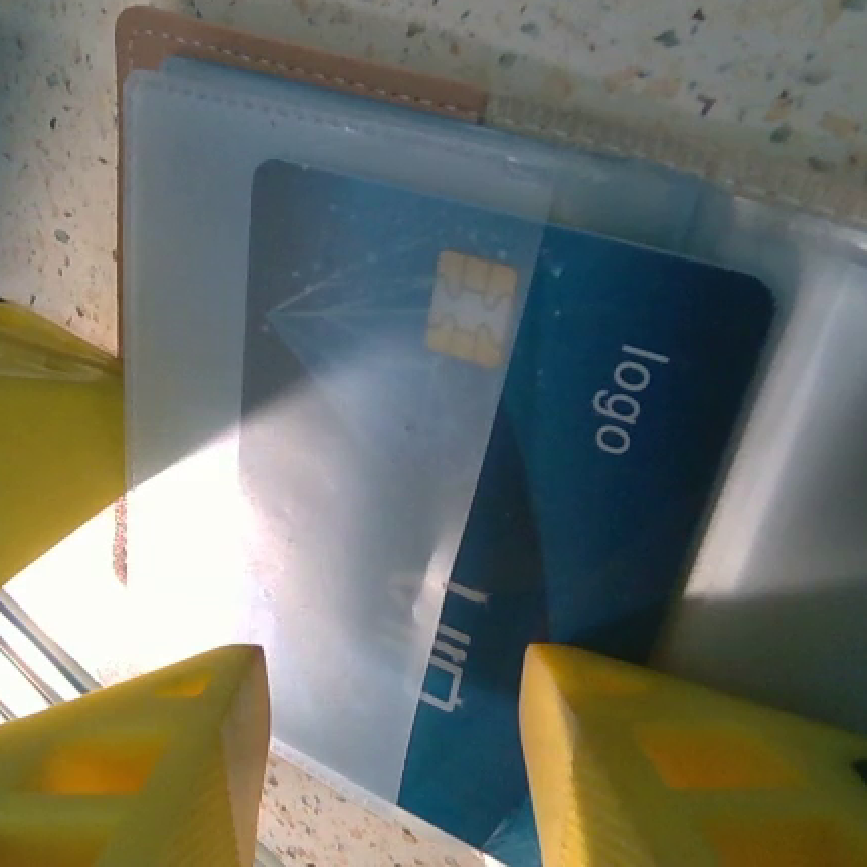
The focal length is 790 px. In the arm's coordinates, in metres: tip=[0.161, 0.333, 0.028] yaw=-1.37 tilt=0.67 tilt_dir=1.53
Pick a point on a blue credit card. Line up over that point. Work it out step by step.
Blue credit card: pixel (542, 485)
Going straight down, the gripper lands at: (430, 654)
Error right in the picture: about 0.014 m
Error up in the picture: about 0.027 m
Picture right, in the arm's axes = (cos(yaw), sin(yaw)) = (cos(-1.37), sin(-1.37)) = (0.199, -0.980)
Picture up, in the arm's axes = (-sin(yaw), cos(yaw)) = (0.980, 0.199)
Move = error right * picture right + error up * picture up = 0.014 * (0.199, -0.980) + 0.027 * (0.980, 0.199) = (0.029, -0.008) m
Target = tip + move = (0.161, 0.333) + (0.029, -0.008) = (0.190, 0.325) m
Distance to move = sqrt(0.029^2 + (-0.008)^2) = 0.030 m
Lined up before the move (within 0.02 m)? 0.030 >= 0.02, so no
